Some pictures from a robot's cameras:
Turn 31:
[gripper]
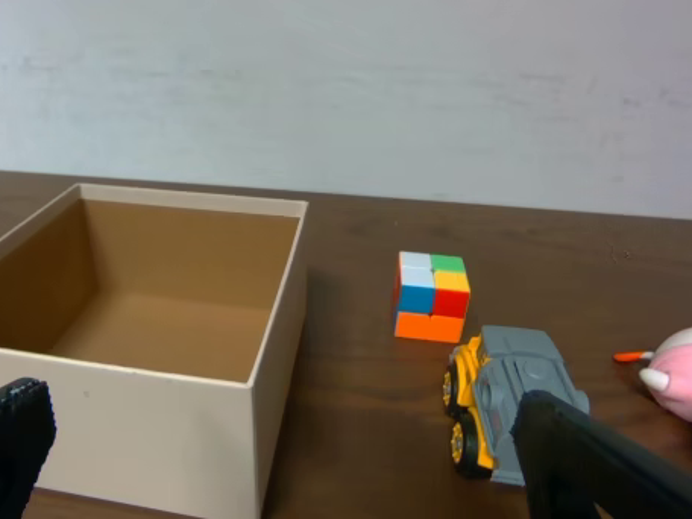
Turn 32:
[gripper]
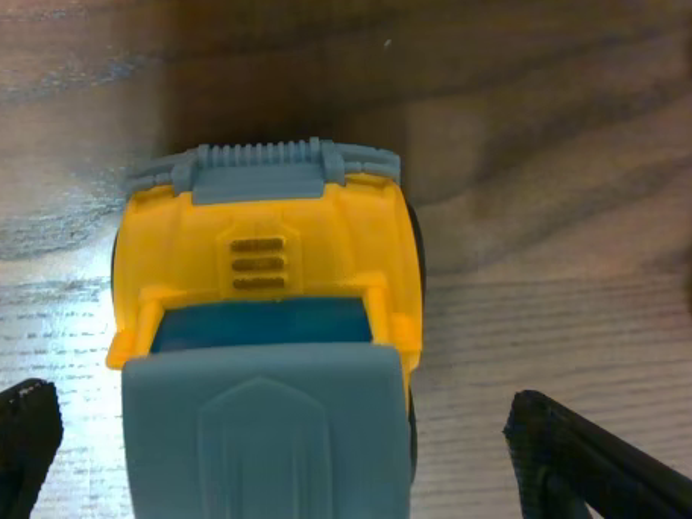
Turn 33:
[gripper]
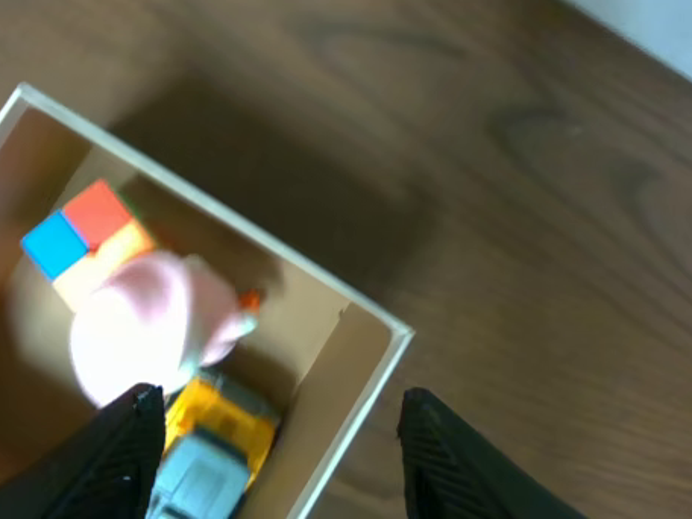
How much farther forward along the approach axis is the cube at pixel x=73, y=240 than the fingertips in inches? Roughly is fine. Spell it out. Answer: Five inches
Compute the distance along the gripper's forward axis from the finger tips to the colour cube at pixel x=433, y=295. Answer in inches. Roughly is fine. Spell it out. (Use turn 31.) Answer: Nine inches
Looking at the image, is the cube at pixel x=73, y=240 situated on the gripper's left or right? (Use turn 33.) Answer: Left
